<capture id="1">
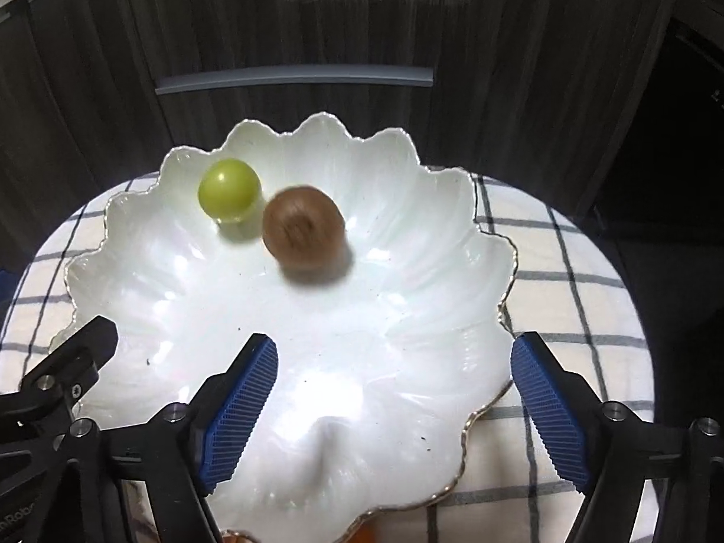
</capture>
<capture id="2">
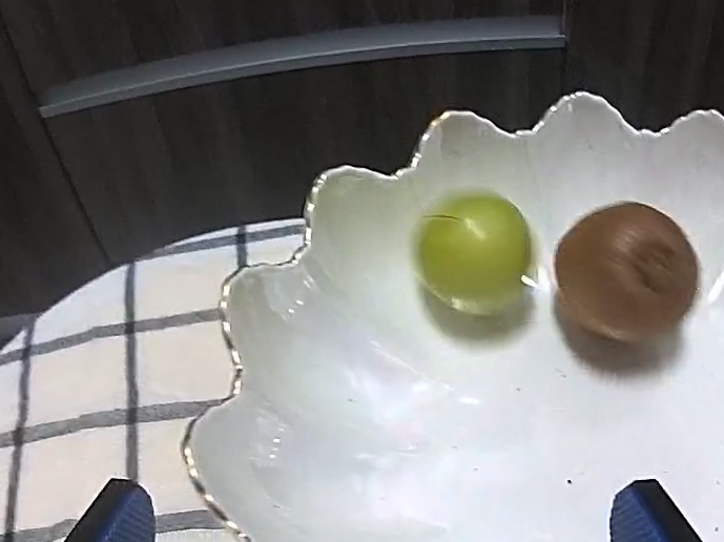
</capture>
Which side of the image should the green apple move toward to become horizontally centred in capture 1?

right

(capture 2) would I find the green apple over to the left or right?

right

